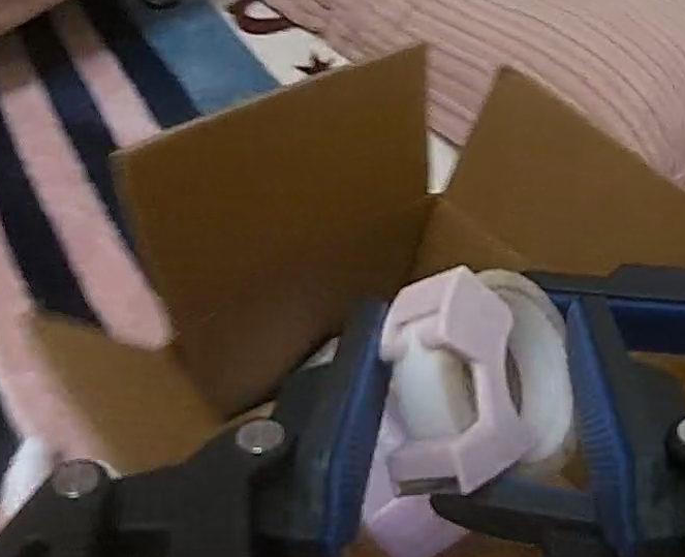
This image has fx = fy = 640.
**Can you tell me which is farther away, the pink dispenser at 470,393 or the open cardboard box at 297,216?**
the open cardboard box

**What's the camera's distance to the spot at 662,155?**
0.376m

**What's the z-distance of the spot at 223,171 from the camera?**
0.200m

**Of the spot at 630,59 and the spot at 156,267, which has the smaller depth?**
the spot at 156,267

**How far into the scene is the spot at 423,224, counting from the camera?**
0.290m

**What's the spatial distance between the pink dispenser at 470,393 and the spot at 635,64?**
0.368m

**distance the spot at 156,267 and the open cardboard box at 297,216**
0.059m

